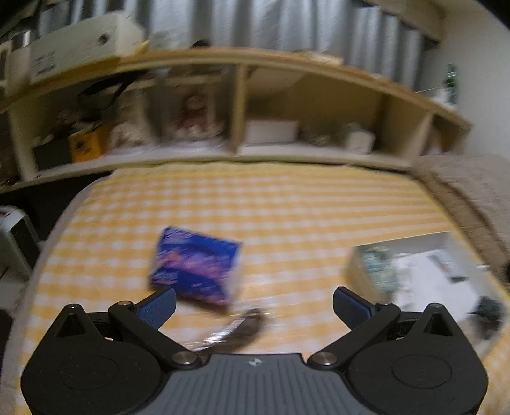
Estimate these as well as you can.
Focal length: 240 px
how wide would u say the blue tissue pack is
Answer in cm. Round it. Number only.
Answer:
12
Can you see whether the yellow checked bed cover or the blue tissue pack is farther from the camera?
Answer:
yellow checked bed cover
